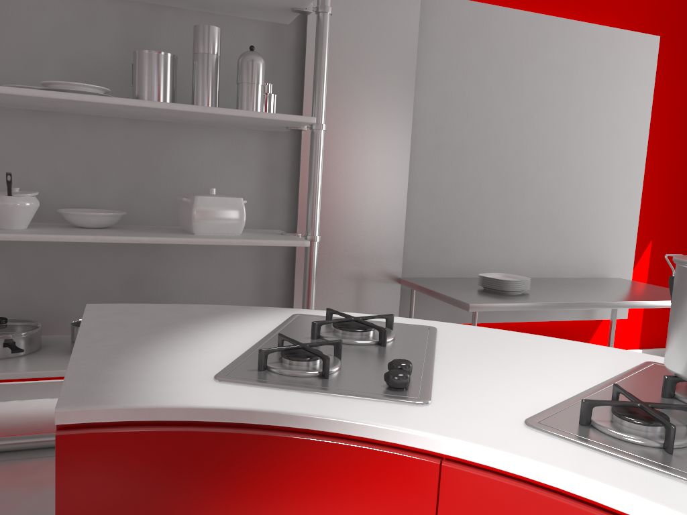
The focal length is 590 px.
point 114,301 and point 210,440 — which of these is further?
point 114,301

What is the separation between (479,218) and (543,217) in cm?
45

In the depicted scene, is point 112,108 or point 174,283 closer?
point 112,108

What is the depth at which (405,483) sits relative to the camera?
700 millimetres

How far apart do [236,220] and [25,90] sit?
91 centimetres

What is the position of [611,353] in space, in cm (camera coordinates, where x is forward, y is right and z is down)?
(110, 49, 18)

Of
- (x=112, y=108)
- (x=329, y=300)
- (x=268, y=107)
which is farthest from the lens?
(x=329, y=300)

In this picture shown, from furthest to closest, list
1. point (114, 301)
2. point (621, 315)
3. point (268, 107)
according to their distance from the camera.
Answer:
point (621, 315), point (114, 301), point (268, 107)

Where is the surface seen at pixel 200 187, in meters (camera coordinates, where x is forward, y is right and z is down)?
(2.88, -0.69, -0.34)

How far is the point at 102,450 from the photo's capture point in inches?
28.2

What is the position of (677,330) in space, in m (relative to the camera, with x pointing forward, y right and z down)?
(0.84, 0.47, 0.10)

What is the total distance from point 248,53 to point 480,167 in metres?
1.56

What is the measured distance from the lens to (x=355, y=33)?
9.74 ft

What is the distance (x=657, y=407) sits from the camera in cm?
72

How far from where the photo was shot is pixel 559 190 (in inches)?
142

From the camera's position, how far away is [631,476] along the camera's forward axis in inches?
23.9

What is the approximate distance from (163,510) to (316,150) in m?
2.12

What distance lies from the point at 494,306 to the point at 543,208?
1.20m

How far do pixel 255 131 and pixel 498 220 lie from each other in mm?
1507

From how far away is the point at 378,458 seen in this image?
27.9 inches

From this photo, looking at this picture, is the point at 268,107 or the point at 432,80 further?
the point at 432,80

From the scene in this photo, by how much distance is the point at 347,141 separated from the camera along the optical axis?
3.03m

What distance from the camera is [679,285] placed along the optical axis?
0.84 meters
